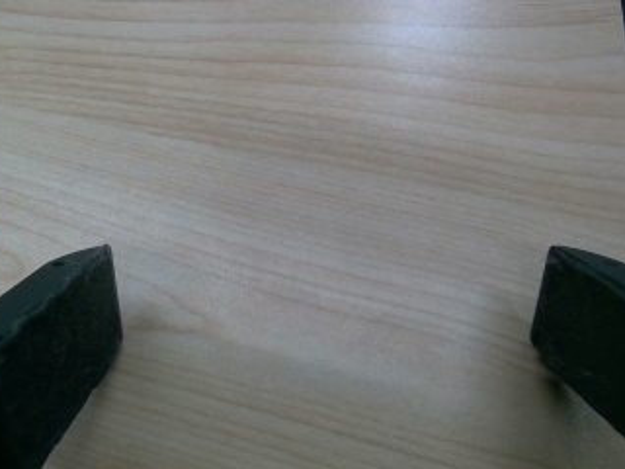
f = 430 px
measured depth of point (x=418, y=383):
9.4 cm
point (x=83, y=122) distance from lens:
12.2 cm
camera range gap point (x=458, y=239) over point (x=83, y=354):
4.0 cm
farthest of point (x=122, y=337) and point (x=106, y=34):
point (x=106, y=34)
